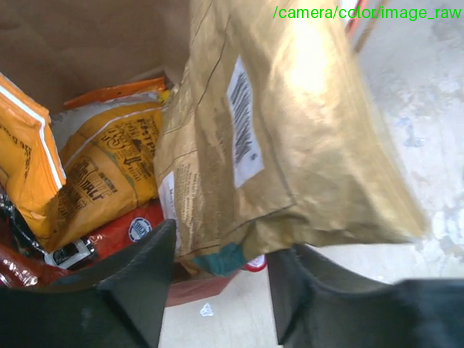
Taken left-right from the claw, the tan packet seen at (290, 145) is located 25 millimetres right.
